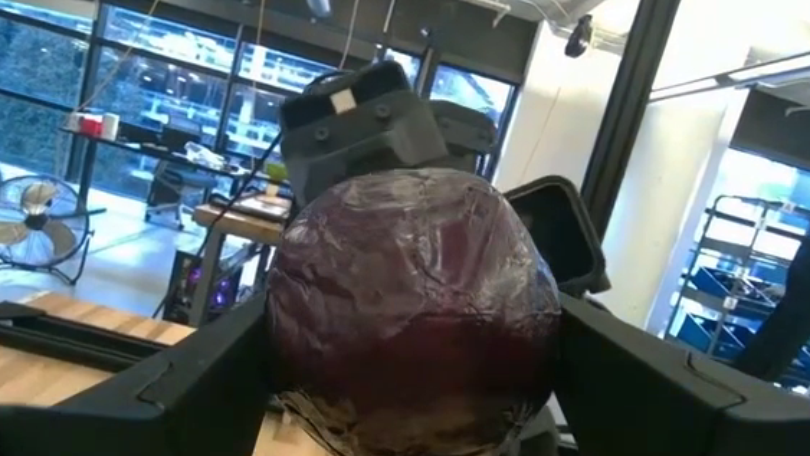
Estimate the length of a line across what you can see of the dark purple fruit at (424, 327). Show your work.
Actual size ≈ 5.4 cm
Edge pixels: (271, 327), (557, 327)
Size in the image = 557 - 271 = 286 px
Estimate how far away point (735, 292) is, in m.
3.890
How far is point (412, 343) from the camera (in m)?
0.077
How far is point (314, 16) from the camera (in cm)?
417.0
